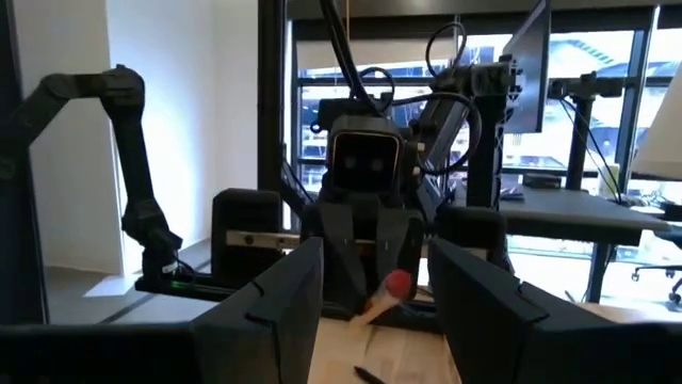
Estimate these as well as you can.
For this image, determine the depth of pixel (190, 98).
Roughly 297.3 cm from the viewpoint.
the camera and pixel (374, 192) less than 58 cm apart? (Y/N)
Y
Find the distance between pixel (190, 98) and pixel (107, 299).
roughly 169.2 cm
